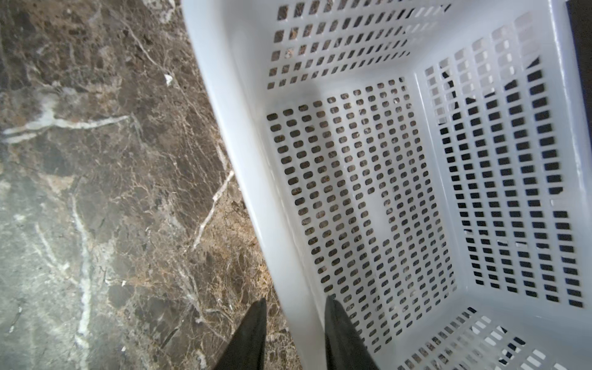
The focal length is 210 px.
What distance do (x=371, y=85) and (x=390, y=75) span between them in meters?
0.03

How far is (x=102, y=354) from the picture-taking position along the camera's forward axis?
155 mm

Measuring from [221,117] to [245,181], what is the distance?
0.02 meters

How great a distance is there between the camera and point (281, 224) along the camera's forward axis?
8.2 cm

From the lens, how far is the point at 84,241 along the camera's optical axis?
0.15 meters

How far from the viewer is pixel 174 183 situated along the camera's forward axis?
0.17 m

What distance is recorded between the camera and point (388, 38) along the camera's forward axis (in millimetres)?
166

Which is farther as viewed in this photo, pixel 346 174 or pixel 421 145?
pixel 421 145

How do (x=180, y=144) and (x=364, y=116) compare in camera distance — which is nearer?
(x=180, y=144)

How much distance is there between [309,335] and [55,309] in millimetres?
190

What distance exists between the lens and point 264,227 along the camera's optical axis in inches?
3.14

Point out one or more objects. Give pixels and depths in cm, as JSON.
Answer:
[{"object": "white basket", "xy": [256, 192], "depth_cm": 8.0}]

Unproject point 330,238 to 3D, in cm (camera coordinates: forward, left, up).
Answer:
(19.8, -3.6, -4.4)

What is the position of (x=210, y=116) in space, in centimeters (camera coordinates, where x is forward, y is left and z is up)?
(18.2, 7.2, 5.9)

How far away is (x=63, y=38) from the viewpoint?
0.15 meters

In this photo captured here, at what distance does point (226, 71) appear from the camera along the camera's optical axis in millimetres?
77

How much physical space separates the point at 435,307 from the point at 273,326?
18.8 cm

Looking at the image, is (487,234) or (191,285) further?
(487,234)
